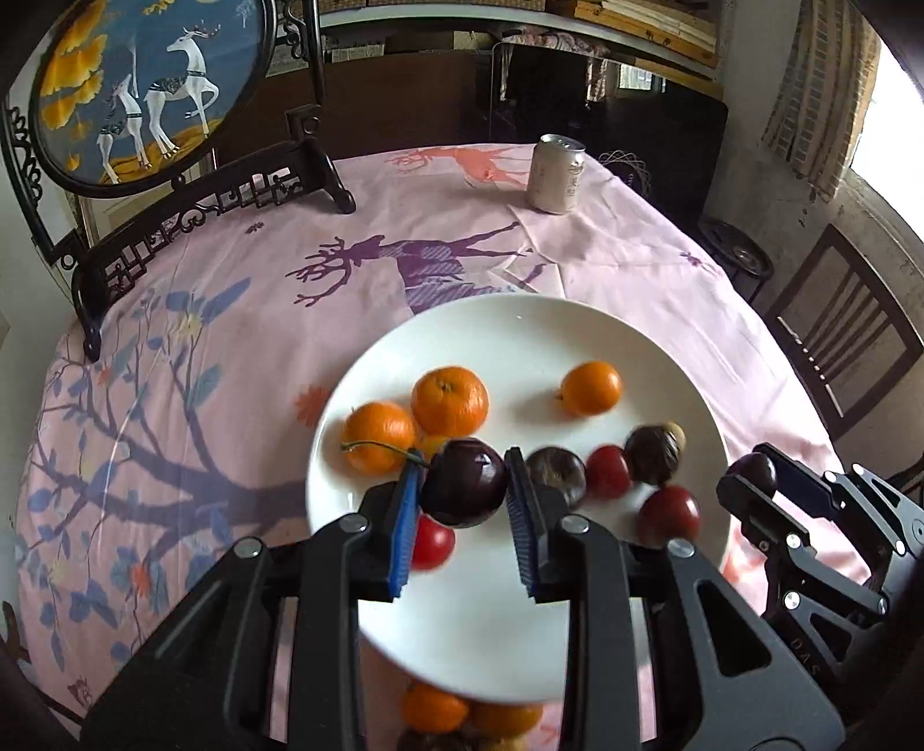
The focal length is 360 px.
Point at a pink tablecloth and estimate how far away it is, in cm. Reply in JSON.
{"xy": [231, 260], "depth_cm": 32.6}
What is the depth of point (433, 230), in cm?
35.6
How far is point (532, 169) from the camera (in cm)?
37.1
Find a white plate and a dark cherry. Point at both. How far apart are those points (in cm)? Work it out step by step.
White plate: pixel (520, 335), depth ≈ 25.3 cm
Dark cherry: pixel (465, 491), depth ≈ 10.4 cm
Offset in the image plane ≈ 7.3 cm
Depth offset = 25.3 - 10.4 = 14.9 cm
Distance = sqrt(offset in the image plane^2 + depth offset^2) = sqrt(7.3^2 + 14.9^2) = 16.6 cm
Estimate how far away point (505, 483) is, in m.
0.111
